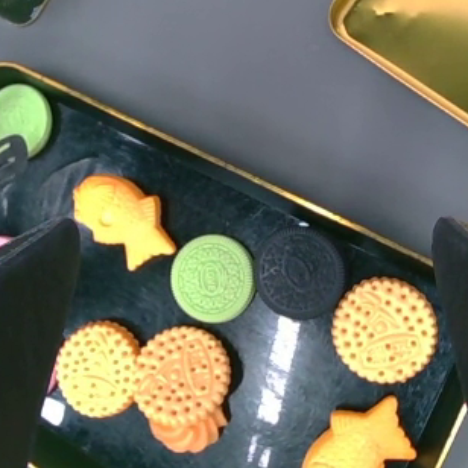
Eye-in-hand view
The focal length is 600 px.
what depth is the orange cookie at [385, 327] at 0.280 m
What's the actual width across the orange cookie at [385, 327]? 0.048 m
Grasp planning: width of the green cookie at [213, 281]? 0.043 m
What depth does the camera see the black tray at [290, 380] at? 0.296 m
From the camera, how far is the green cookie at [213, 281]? 0.303 m
